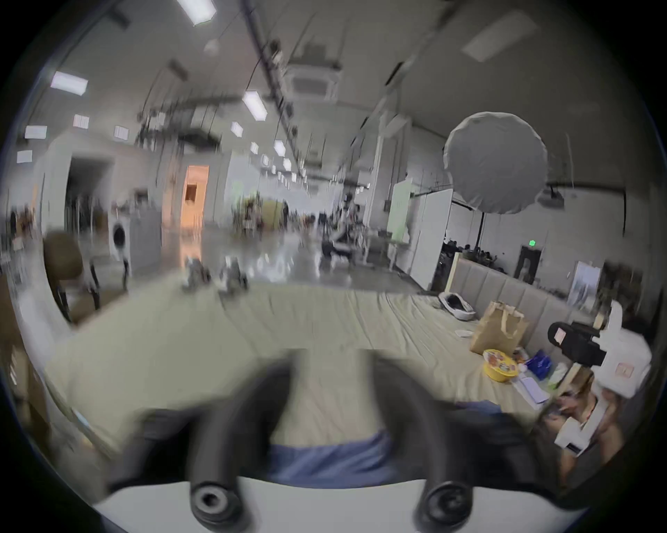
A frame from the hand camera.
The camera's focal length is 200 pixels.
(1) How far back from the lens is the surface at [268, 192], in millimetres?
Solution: The surface at [268, 192] sits about 7009 mm away.
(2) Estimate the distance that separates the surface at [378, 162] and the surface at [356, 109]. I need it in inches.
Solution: About 82.9 in, straight-line.
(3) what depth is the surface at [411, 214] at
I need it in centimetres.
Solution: Maybe 418.4 cm.
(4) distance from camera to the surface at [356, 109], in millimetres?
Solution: 5283 mm from the camera.
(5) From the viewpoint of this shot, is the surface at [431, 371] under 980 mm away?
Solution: Yes.
